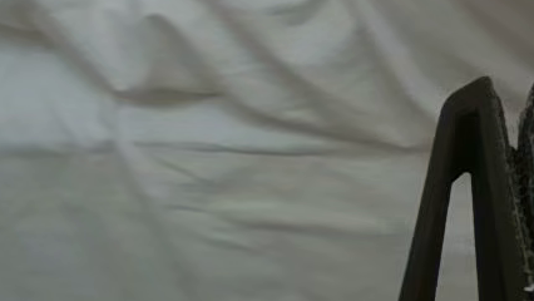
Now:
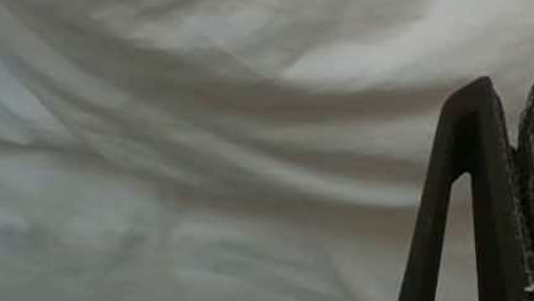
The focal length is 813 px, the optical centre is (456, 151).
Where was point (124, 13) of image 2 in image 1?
out of view
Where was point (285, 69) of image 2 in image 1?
out of view
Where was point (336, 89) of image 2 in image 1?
out of view
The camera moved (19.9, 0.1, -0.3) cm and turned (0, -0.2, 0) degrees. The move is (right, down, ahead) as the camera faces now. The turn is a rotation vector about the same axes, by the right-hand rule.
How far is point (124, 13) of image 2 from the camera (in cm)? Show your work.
In image 1: out of view, so can't triangulate
Estimated depth ≈ 27.5 cm
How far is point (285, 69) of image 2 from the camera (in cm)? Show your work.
In image 1: out of view, so can't triangulate
Estimated depth ≈ 29.1 cm
